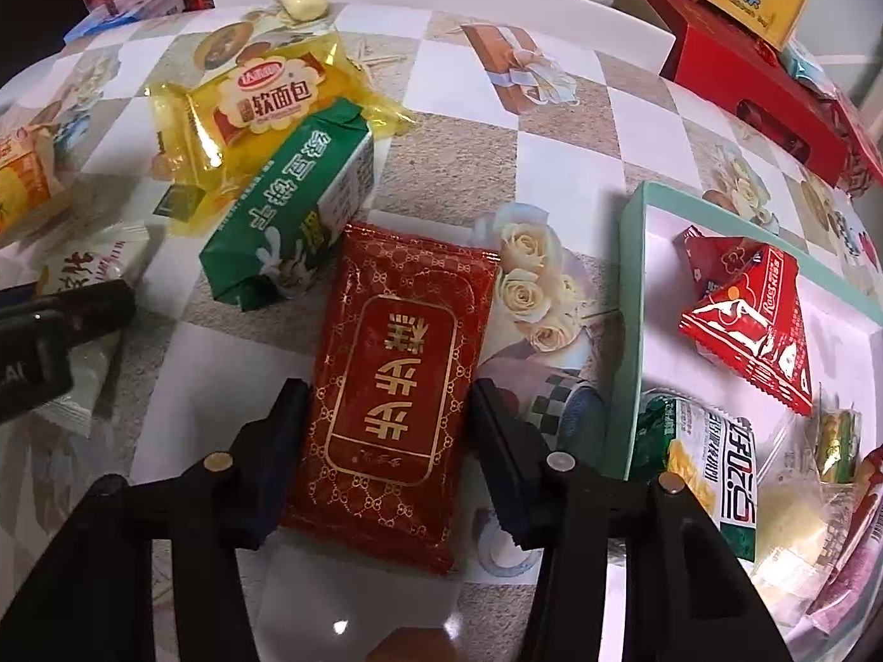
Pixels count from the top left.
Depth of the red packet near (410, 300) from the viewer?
130 mm.
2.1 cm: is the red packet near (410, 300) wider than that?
Yes.
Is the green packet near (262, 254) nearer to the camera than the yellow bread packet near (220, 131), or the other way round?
The green packet.
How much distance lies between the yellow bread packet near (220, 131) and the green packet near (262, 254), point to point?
60 mm.
